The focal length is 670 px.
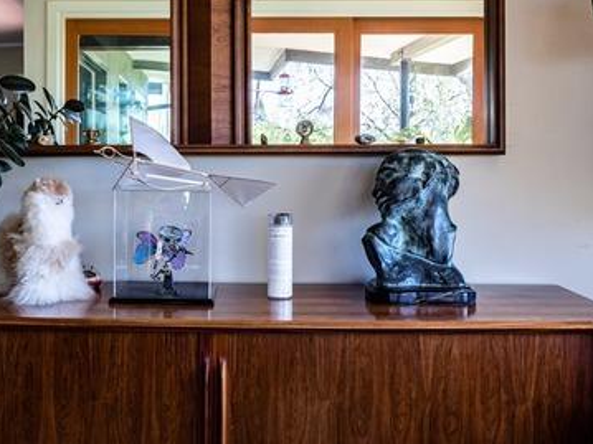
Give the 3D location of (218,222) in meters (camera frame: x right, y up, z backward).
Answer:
(-0.25, 0.00, -2.07)

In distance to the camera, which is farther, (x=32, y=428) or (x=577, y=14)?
(x=577, y=14)

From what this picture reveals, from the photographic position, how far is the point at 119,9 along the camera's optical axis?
1.98 m

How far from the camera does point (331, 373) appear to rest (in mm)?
1665

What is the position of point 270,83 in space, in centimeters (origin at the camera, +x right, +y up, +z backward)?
(-9, 43, -206)

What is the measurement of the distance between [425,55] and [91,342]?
1.30 metres

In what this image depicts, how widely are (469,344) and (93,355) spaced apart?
0.91 meters

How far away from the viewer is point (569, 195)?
2177 millimetres

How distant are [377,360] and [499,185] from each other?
780 millimetres

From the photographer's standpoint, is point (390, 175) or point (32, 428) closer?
point (32, 428)

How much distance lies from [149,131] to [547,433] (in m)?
1.24

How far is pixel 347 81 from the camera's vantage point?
6.85 ft

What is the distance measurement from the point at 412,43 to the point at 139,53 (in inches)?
32.9

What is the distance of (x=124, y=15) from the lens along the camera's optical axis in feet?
6.50

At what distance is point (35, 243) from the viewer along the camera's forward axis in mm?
1698

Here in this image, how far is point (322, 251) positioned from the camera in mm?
2111

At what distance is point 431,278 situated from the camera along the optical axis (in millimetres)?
1886

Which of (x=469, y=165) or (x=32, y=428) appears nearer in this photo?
(x=32, y=428)

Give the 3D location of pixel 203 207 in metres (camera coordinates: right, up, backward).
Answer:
(-0.27, 0.04, -1.90)

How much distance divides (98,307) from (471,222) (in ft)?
3.80

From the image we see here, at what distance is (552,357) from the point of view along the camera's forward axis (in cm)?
173
